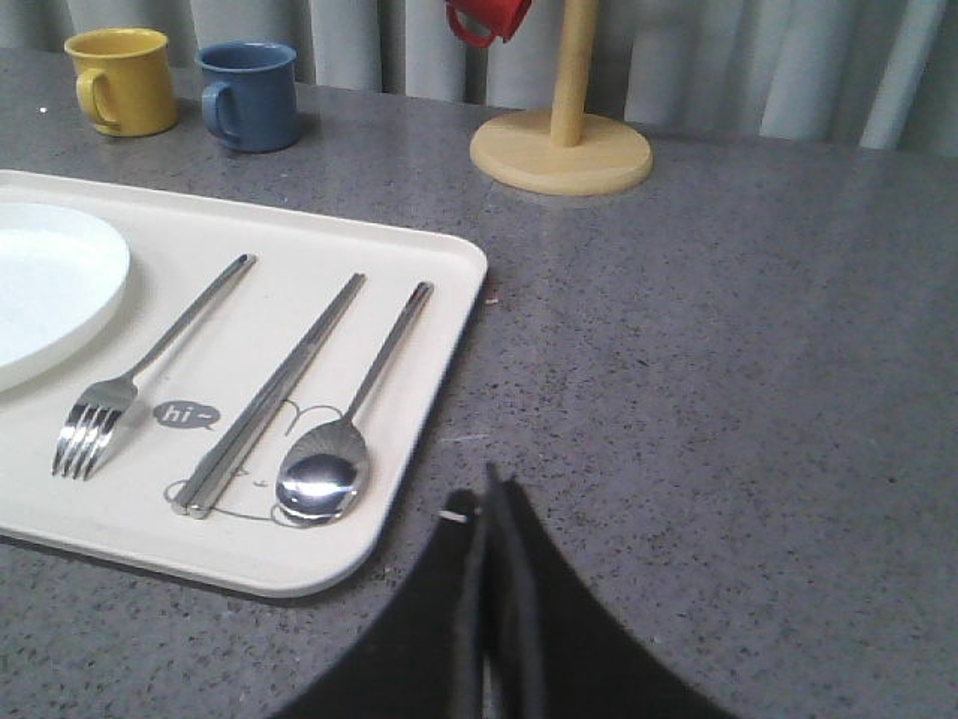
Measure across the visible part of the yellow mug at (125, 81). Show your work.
Actual size ≈ 7.1 cm
Opposite edges: (76, 88), (169, 75)
Size in pixels = √((169 − 76)² + (88 − 75)²) = 94 px
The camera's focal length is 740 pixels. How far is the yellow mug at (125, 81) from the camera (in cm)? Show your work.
Depth = focal length × actual size / size in pixels = 740 × 7.1 / 94 = 55.9 cm
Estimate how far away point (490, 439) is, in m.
0.34
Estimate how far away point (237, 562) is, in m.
0.29
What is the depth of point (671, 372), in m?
0.39
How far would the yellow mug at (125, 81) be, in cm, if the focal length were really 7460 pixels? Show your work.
Depth = focal length × actual size / size in pixels = 7460 × 7.1 / 94 = 563.5 cm
